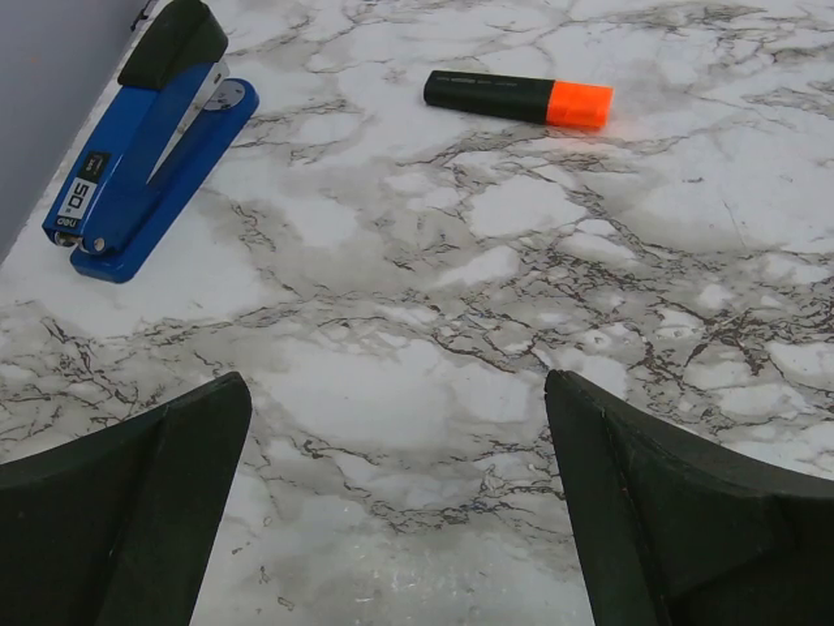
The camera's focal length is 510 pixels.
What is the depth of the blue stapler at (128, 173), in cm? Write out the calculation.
Real size ≈ 14.3 cm
Endpoints: (70, 258), (224, 35)
Size in the image = √((224 - 70)² + (258 - 35)²) = 271 px
Depth = focal length · real size / size in the image = 510 · 14.3 / 271 = 26.9 cm
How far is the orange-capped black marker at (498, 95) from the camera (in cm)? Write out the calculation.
Real size ≈ 10.5 cm
Endpoints: (425, 86), (610, 110)
Size in the image = √((610 - 425)² + (110 - 86)²) = 187 px
Depth = focal length · real size / size in the image = 510 · 10.5 / 187 = 28.6 cm
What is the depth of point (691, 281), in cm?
23.0
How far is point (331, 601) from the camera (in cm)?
17.2
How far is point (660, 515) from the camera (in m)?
0.082
